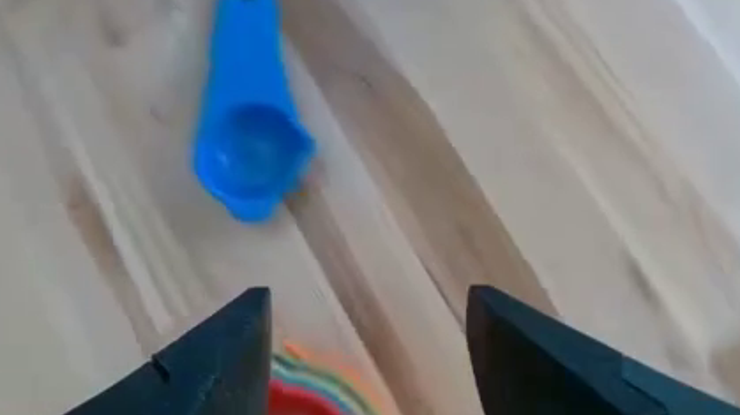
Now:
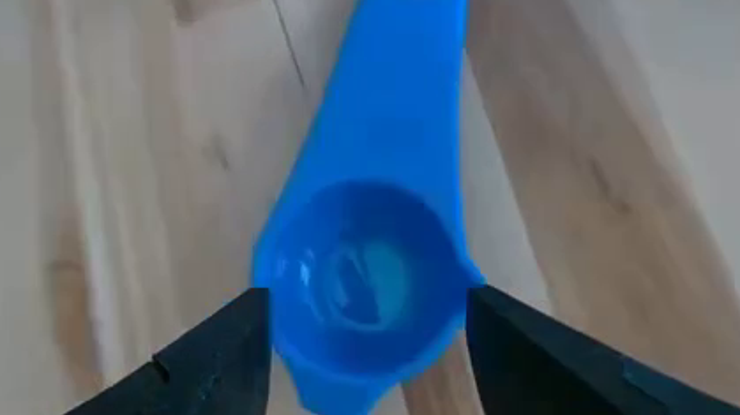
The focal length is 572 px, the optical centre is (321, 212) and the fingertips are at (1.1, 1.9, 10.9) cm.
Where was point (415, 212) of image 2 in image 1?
[271, 110]
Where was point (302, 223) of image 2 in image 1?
[216, 130]
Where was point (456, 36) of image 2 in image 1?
[274, 20]
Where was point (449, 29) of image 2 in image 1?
[269, 18]
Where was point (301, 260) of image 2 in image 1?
[220, 150]
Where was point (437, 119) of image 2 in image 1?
[272, 63]
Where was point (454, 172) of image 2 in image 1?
[289, 91]
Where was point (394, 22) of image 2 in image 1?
[239, 19]
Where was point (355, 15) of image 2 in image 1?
[217, 19]
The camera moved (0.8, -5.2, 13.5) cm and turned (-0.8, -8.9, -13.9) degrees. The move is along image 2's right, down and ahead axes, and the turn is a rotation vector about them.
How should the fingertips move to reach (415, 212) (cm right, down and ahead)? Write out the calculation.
In image 1: (271, 110)
Lens distortion: small
With the camera's turn undone = (271, 110) rotated by (0.8, 8.9, 13.9) degrees = (386, 103)
Parallax in y = 103 - 212 = -109 px
Pixels from centre = 103 - 212 = -109 px
Depth = (focal length * move down - pixels from centre * move ahead) / parallax = (572 * (-5.2) - (-109) * 13.5) / (-109) = (-2974.4 - (-1471.5)) / (-109) = -1502.9 / (-109) = 13.8 cm
Right of the camera = (x - centre x) * depth / focal length = (415 - 321) * 13.8 / 572 = 2.3 cm
Down from the camera = (y - centre y) * depth / focal length = (212 - 212) * 13.8 / 572 = 0.0 cm
Offset = (right, down, depth) - fingertips = (2.3, 0.0, 13.8) - (1.1, 1.9, 10.9) = (1.2, -1.9, 2.9) cm
Between the fingers? no
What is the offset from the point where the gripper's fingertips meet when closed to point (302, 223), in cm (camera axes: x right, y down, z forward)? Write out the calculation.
In image 1: (216, 130)
Lens distortion: small
With the camera's turn undone = (216, 130) rotated by (0.8, 8.9, 13.9) degrees = (328, 111)
Parallax in y = 111 - 223 = -112 px
Pixels from centre = 111 - 212 = -101 px
Depth = (focal length * move down - pixels from centre * move ahead) / parallax = (572 * (-5.2) - (-101) * 13.5) / (-112) = (-2974.4 - (-1363.5)) / (-112) = -1610.9 / (-112) = 14.4 cm
Right of the camera = (x - centre x) * depth / focal length = (302 - 321) * 14.4 / 572 = -0.5 cm
Down from the camera = (y - centre y) * depth / focal length = (223 - 212) * 14.4 / 572 = 0.3 cm
Offset = (right, down, depth) - fingertips = (-0.5, 0.3, 14.4) - (1.1, 1.9, 10.9) = (-1.6, -1.6, 3.5) cm
Between the fingers? no
